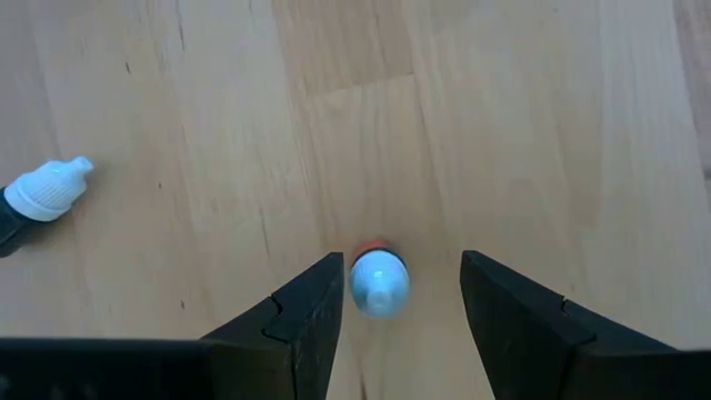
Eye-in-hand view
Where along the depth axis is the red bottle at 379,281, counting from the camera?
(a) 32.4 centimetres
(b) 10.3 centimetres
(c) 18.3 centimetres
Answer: b
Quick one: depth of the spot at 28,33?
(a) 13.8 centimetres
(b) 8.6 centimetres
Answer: a
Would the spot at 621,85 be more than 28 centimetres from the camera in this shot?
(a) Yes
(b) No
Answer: b
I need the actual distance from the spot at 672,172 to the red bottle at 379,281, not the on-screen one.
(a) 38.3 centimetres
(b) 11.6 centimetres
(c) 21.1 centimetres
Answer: b
